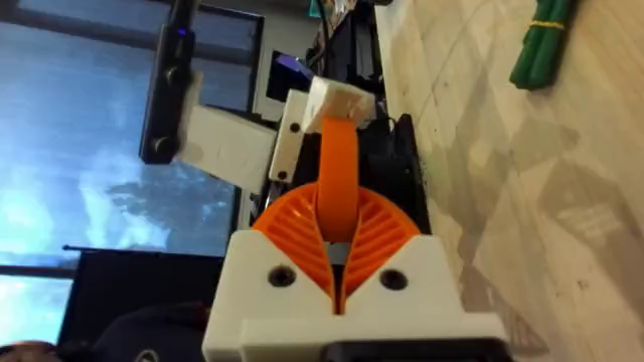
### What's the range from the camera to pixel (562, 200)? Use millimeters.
It's about 254 mm away.

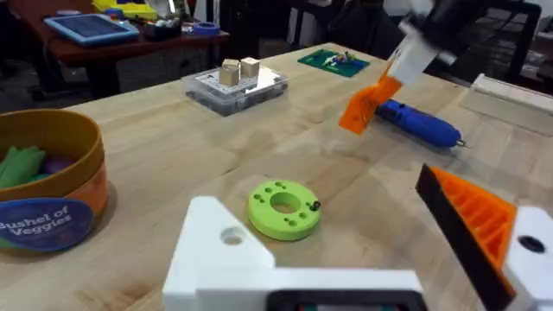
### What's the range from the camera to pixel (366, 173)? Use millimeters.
It's about 480 mm away.

